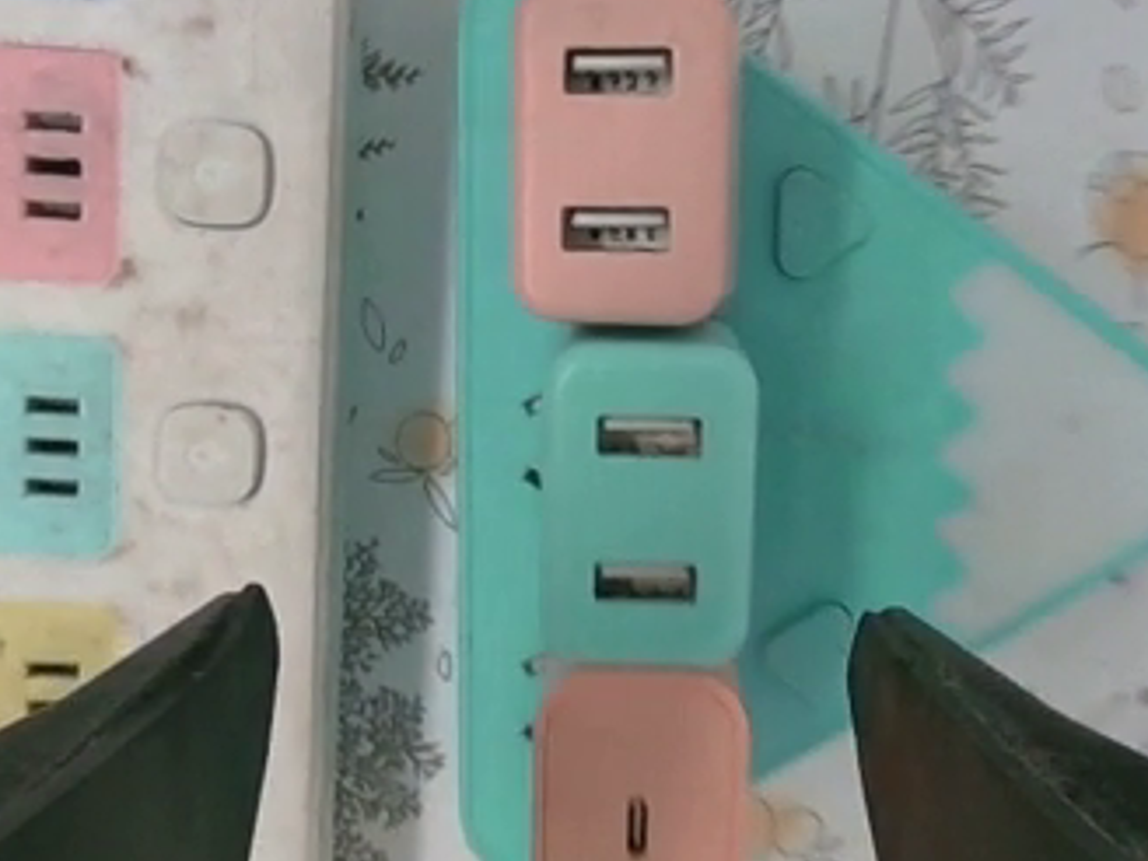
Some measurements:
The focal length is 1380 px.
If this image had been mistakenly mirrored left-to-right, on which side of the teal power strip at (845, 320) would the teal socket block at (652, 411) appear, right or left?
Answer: Right
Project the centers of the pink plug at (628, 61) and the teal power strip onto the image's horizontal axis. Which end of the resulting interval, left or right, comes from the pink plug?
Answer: Left
